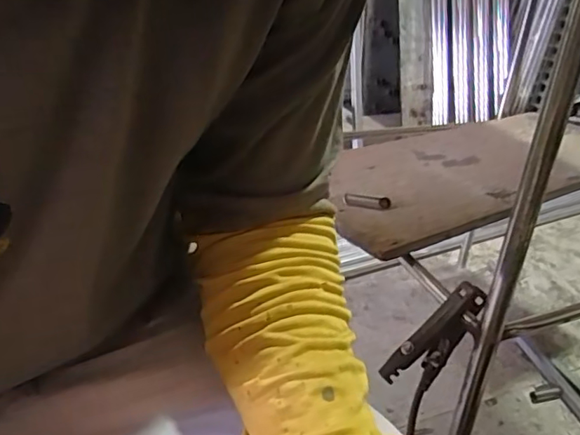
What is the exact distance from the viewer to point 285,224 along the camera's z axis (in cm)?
35.9

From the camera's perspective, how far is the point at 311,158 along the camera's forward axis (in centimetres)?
34.9

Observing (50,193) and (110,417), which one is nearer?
(50,193)

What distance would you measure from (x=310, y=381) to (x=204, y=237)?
0.447 ft

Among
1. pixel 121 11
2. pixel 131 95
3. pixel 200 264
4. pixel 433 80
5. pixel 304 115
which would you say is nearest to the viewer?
pixel 121 11

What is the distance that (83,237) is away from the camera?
0.866 ft

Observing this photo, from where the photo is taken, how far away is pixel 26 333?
0.904 ft

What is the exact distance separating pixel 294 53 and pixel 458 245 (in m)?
1.427

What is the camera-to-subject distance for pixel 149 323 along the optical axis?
38.7 cm

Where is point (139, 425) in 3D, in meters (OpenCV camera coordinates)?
(-0.093, 0.128, 0.333)

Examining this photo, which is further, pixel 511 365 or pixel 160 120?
pixel 511 365

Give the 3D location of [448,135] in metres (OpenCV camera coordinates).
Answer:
(0.337, -0.174, 1.167)

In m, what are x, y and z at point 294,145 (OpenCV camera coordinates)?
(0.002, -0.044, 0.332)

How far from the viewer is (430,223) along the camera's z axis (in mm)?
794

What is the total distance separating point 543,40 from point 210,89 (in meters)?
2.607

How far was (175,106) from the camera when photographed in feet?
0.825

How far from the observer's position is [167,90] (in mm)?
244

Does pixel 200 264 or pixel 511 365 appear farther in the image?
pixel 511 365

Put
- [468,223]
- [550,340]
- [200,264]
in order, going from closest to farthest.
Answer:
[200,264], [468,223], [550,340]

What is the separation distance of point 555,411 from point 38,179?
1167mm

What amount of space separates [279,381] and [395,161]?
0.733m

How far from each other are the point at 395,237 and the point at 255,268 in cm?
44.1

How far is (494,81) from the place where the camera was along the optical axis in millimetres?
2530
